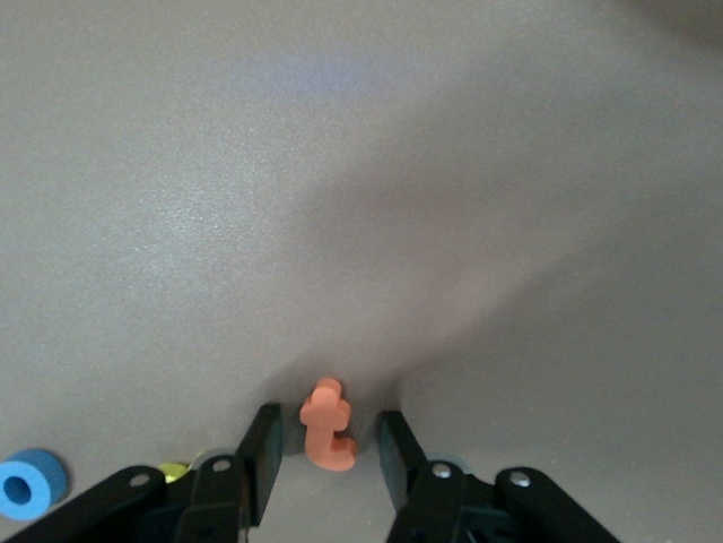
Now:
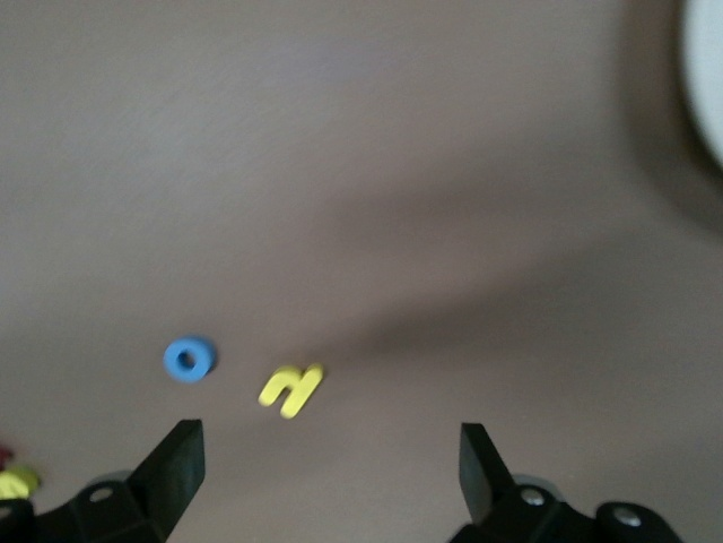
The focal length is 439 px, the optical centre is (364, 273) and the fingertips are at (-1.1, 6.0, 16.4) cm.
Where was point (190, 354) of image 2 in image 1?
[23, 481]
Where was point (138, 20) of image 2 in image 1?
out of view
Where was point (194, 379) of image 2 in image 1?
[34, 514]
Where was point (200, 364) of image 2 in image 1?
[40, 493]
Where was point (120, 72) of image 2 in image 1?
out of view
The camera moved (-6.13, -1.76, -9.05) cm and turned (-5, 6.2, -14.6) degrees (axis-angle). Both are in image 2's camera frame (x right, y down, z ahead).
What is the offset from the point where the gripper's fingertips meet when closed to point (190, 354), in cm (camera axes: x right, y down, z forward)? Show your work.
In image 1: (23, 481)
Lens distortion: small
With the camera's turn undone = (23, 481) rotated by (5, -6.2, 14.6) degrees = (-90, 351)
Disparity in x = -90 − 190 = -280 px
Pixels from centre = -90 − 364 = -454 px
Depth = (focal length × move right − pixels from centre × move ahead) / disparity = (439 × (-6.13) − (-454) × (-9.05)) / (-280) = (-2691.07 − 4108.7) / (-280) = -6799.77 / (-280) = 24.3 cm
Right of the camera = (x − centre x) × depth / focal length = (190 − 364) × 24.3 / 439 = -9.6 cm
Down from the camera = (y − centre y) × depth / focal length = (354 − 273) × 24.3 / 439 = 4.5 cm
From the fingertips = (right, down, depth) − fingertips = (-9.6, 4.5, 24.3) − (-1.1, 6.0, 16.4) = (-8.5, -1.5, 7.9) cm
Between the fingers? no
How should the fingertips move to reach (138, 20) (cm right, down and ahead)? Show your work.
In image 1: out of view, so can't triangulate
Depth ≈ 20.3 cm
Right of the camera ≈ -10.6 cm
Down from the camera ≈ -11.8 cm
From the fingertips = (right, down, depth) − fingertips = (-10.6, -11.8, 20.3) − (-1.1, 6.0, 16.4) = (-9.5, -17.8, 3.9) cm
Between the fingers? no
